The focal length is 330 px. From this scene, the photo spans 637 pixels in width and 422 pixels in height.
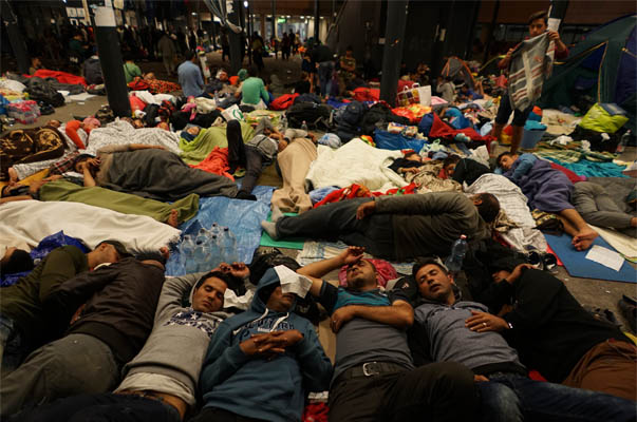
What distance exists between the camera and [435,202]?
115 inches

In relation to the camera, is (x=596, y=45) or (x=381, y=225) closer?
(x=381, y=225)

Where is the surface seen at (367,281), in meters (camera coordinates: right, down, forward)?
(0.34, 0.49, 2.26)

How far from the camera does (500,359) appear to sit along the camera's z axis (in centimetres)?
180

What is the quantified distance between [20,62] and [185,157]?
7.83 m

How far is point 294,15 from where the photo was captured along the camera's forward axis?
16188 millimetres

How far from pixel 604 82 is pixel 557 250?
561cm

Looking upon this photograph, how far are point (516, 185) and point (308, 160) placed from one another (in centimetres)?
252

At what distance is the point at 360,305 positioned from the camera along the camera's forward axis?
2.08 meters

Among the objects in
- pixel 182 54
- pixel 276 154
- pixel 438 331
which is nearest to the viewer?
pixel 438 331

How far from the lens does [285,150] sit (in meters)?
4.40

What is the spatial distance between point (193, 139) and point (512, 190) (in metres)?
4.58

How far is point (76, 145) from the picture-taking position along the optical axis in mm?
4438

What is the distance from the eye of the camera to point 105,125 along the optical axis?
561 centimetres

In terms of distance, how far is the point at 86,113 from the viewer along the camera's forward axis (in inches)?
273

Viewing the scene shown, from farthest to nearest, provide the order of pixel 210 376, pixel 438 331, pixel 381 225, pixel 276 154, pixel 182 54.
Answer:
pixel 182 54
pixel 276 154
pixel 381 225
pixel 438 331
pixel 210 376

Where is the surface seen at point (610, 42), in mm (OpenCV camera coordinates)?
(5852, -3382, 6578)

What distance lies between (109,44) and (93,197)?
3391 millimetres

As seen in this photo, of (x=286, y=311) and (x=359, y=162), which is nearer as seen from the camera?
(x=286, y=311)

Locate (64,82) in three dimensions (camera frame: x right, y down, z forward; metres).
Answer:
(-6.71, -3.40, 8.68)

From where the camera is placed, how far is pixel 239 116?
614 cm

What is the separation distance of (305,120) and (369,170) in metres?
2.67

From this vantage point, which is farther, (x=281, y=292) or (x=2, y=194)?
(x=2, y=194)
